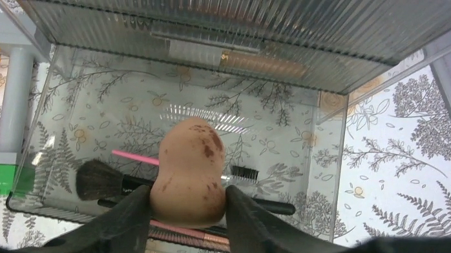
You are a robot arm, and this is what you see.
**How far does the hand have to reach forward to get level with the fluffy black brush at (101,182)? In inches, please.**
2.0 inches.

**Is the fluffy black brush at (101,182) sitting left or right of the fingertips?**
Left.

